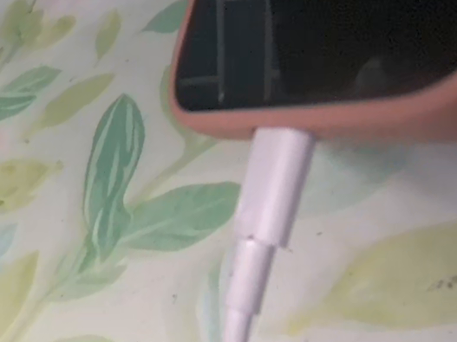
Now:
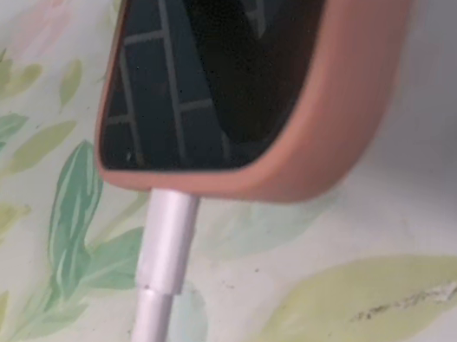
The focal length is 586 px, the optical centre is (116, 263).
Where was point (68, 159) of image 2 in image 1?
[104, 114]
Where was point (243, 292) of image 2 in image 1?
[303, 256]
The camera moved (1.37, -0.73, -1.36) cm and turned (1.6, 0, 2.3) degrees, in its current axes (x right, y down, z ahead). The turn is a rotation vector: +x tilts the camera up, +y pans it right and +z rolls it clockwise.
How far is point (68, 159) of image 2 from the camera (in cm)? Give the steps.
Same point in image 1: (104, 114)
Lens distortion: small, but non-square pixels can throw off triangulation
Estimated depth ≈ 24.4 cm
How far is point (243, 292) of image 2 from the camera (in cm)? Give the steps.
Same point in image 1: (303, 256)
Lens distortion: small
Corrected for the turn = (303, 256) rotated by (-1.6, 0, -2.3) degrees = (303, 265)
Shift in x = 303 - 243 = 60 px
Pixels from centre = 303 - 116 = 187 px
Depth = (focal length * move right - pixels from centre * move ahead) / shift = (586 * 1.37 - 187 * (-1.36)) / 60 = (802.82 - (-254.32)) / 60 = 1057.14 / 60 = 17.6 cm
